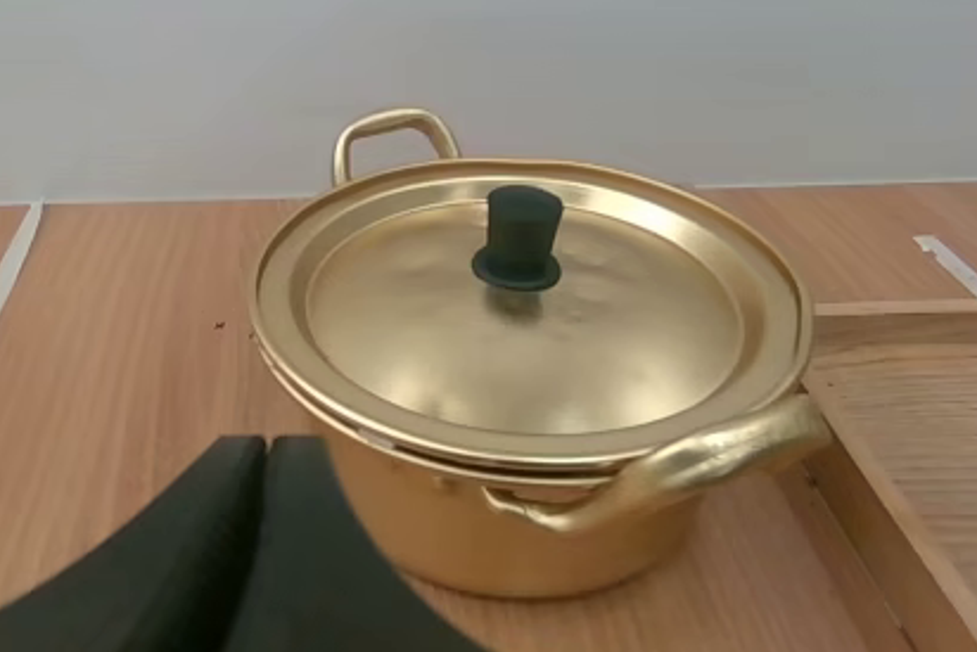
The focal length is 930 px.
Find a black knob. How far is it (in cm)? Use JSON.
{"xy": [520, 238], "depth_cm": 27.0}
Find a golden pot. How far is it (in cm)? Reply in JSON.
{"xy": [534, 392], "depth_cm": 24.3}
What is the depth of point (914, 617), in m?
0.256
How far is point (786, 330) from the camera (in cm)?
26.1
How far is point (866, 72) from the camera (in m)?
0.472
